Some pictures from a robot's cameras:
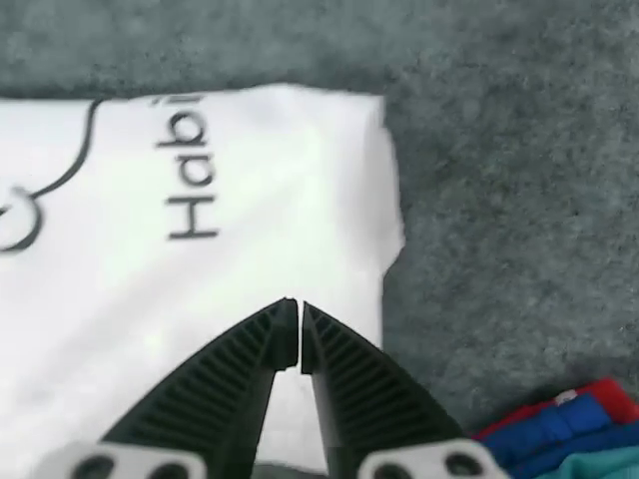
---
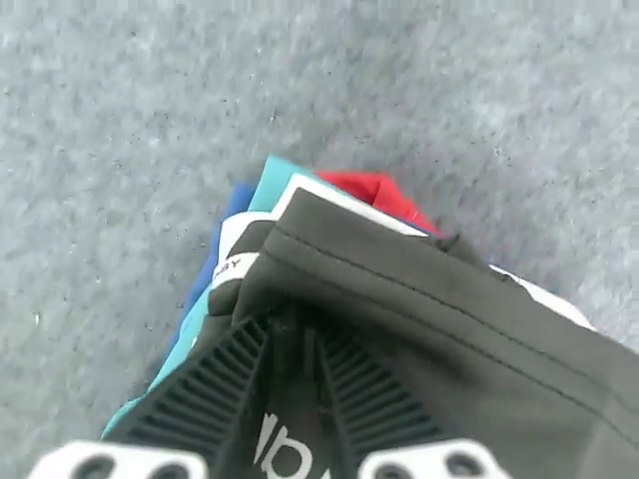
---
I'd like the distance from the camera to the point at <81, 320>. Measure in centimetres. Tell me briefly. 18.0 cm, roughly.
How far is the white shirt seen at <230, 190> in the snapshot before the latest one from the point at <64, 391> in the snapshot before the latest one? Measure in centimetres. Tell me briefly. Just about 11.3 cm.
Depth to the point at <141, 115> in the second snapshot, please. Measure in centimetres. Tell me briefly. I'd say 18.7 cm.
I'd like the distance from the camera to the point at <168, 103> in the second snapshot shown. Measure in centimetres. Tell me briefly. Somewhere near 18.9 cm.
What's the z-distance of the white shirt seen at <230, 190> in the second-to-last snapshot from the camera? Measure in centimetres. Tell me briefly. Roughly 18.2 cm from the viewpoint.
